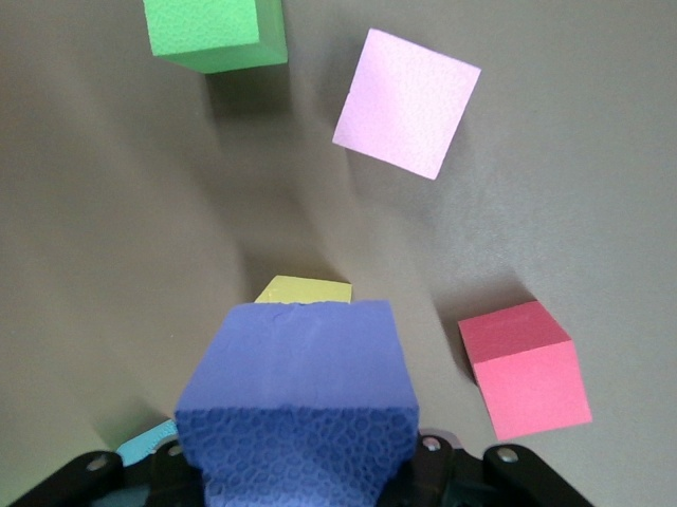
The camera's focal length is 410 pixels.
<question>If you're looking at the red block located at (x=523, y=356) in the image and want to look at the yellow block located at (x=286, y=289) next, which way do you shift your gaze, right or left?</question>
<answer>Left.</answer>
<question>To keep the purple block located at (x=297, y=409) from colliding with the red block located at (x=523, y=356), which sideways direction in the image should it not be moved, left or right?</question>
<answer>Right.</answer>
